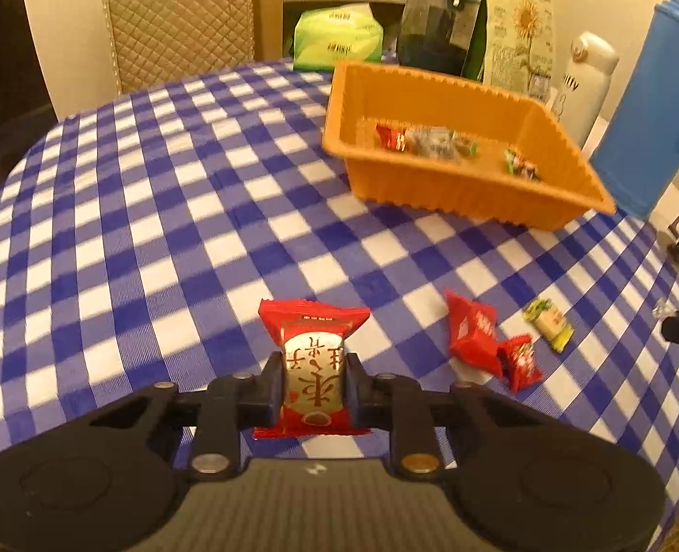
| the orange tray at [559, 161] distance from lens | 32.9 cm |
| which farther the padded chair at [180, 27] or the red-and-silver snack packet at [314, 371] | the padded chair |
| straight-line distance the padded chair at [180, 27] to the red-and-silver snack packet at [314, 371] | 103.3 cm |
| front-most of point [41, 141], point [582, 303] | point [582, 303] |
